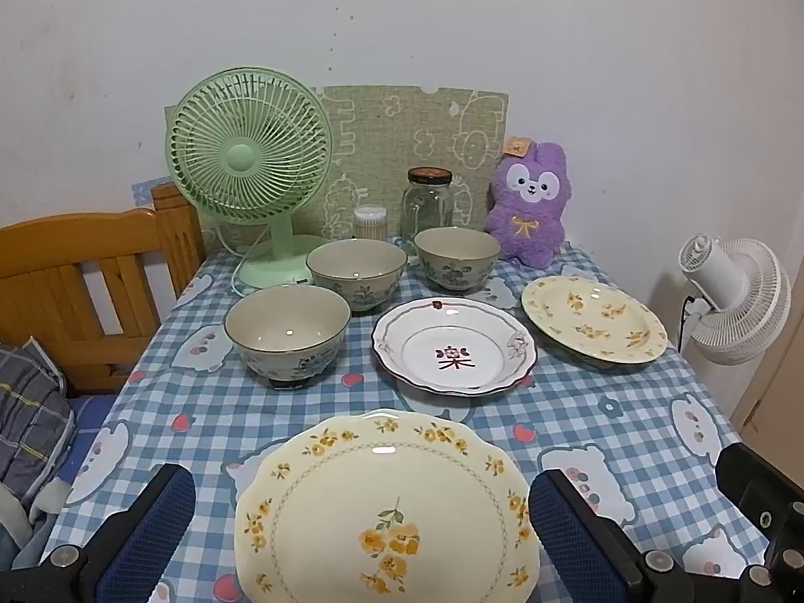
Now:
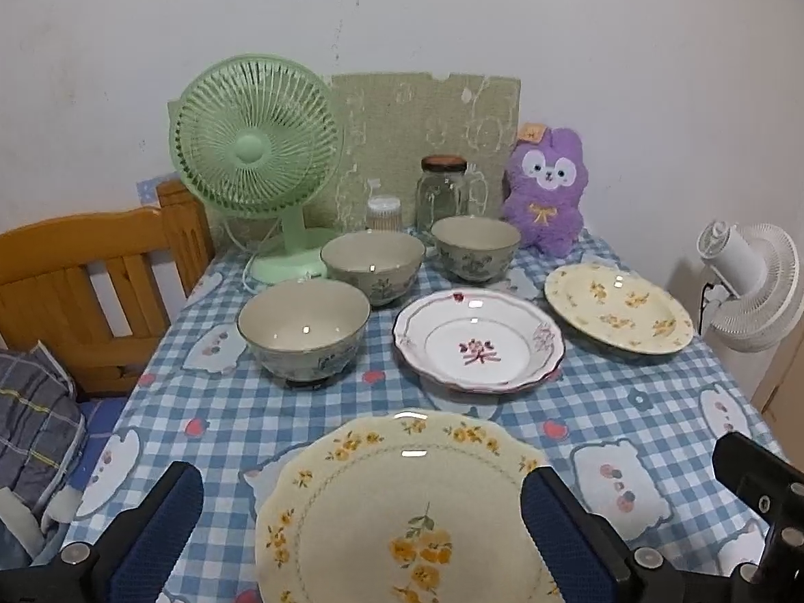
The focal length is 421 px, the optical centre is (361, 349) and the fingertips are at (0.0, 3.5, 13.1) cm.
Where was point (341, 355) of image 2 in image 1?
[321, 357]
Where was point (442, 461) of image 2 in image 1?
[412, 458]
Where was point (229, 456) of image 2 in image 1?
[213, 449]
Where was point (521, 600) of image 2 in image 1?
[483, 590]
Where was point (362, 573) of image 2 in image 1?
[334, 561]
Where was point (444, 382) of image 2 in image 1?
[419, 385]
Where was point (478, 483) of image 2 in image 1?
[446, 480]
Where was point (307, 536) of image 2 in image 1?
[283, 524]
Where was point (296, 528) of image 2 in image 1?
[273, 517]
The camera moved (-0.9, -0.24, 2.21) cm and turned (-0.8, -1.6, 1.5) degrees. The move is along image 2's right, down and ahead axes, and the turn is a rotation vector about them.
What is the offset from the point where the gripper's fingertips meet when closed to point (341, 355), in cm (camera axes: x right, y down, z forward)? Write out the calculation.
Match in image 1: (321, 357)
Lens distortion: small
Corrected for the turn = (321, 357) rotated by (0.8, 1.6, -1.5) degrees = (333, 352)
Disparity in x = 333 − 341 = -8 px, too small to triangulate
Estimated depth ≈ 37.2 cm
Right of the camera = (x − centre x) × depth / focal length = (341 − 361) × 37.2 / 421 = -1.8 cm
Down from the camera = (y − centre y) × depth / focal length = (355 − 349) × 37.2 / 421 = 0.5 cm
Offset = (right, down, depth) − fingertips = (-1.8, 0.5, 37.2) − (0.0, 3.5, 13.1) = (-1.8, -3.0, 24.1) cm
Between the fingers? no
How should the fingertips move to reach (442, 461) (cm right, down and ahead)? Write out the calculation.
Match in image 1: (412, 458)
Lens distortion: too large to triangulate
Estimated depth ≈ 31.7 cm
Right of the camera ≈ 6.4 cm
Down from the camera ≈ 8.8 cm
Offset = (right, down, depth) − fingertips = (6.4, 8.8, 31.7) − (0.0, 3.5, 13.1) = (6.4, 5.3, 18.6) cm
Between the fingers? no
